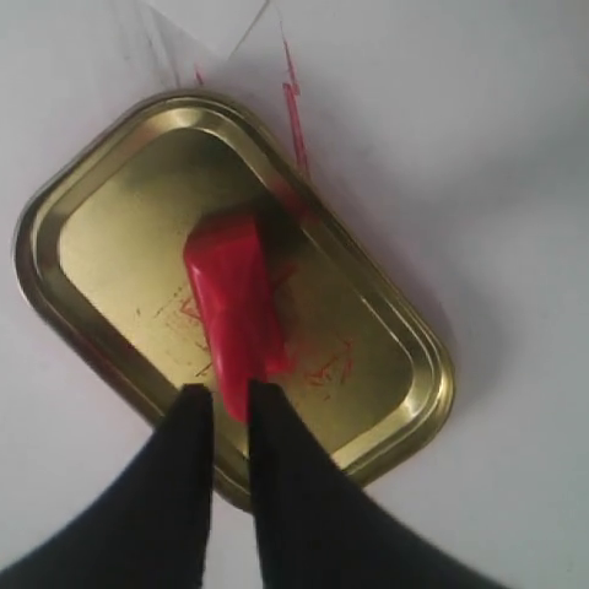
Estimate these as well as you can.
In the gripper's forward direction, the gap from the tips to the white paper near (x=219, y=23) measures 2.9 in.
